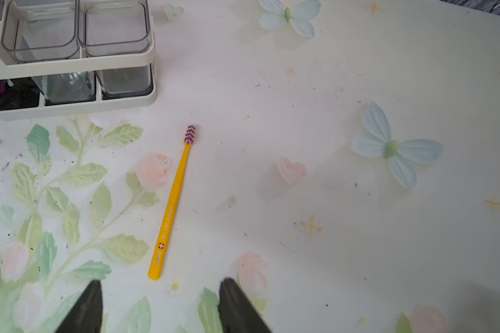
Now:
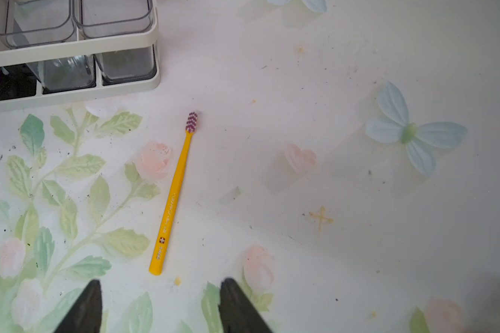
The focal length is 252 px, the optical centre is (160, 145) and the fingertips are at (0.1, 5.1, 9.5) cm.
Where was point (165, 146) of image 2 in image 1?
[165, 156]
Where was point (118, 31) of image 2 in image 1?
[118, 51]
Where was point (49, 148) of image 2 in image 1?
[54, 156]
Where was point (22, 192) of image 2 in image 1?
[27, 197]
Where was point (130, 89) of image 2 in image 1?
[131, 103]
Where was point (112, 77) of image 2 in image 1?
[111, 92]
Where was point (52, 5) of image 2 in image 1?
[59, 24]
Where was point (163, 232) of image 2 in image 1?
[162, 238]
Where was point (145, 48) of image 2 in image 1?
[142, 67]
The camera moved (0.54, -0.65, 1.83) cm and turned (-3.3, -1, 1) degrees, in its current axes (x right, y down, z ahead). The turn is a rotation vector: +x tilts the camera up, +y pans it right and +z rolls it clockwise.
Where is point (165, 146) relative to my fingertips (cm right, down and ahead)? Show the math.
Match in image 1: (165, 156)
Lens distortion: small
Corrected for the turn = (165, 156) rotated by (3.3, 1, -1) degrees = (169, 141)
Shift in y = 141 − 146 = -5 px, too small to triangulate
Depth ≈ 31.6 cm
Right of the camera = (x − centre x) × depth ÷ focal length = (165 − 160) × 31.6 ÷ 252 = 0.6 cm
Down from the camera = (y − centre y) × depth ÷ focal length = (146 − 145) × 31.6 ÷ 252 = 0.1 cm
Offset = (right, down, depth) − fingertips = (0.6, 0.1, 31.6) − (0.1, 5.1, 9.5) = (0.5, -5.0, 22.1) cm
Would the fingertips close on that exact spot? no
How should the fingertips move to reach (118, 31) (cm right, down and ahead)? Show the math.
Match in image 1: (118, 51)
Lens distortion: small
Corrected for the turn = (118, 51) rotated by (3.3, 1, -1) degrees = (120, 35)
Shift in y = 35 − 31 = 4 px, too small to triangulate
Depth ≈ 24.6 cm
Right of the camera ≈ -4.1 cm
Down from the camera ≈ -10.5 cm
Offset = (right, down, depth) − fingertips = (-4.1, -10.5, 24.6) − (0.1, 5.1, 9.5) = (-4.2, -15.6, 15.1) cm
Would the fingertips close on that exact spot? no
